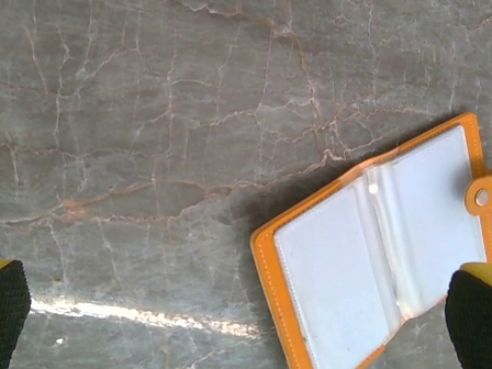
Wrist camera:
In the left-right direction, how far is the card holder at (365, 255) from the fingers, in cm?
Estimate: 6.6 cm to the right.
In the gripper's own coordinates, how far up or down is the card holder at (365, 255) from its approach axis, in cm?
It's 8.7 cm down in the gripper's frame.
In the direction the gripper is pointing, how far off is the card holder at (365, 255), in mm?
Around 102 mm forward.
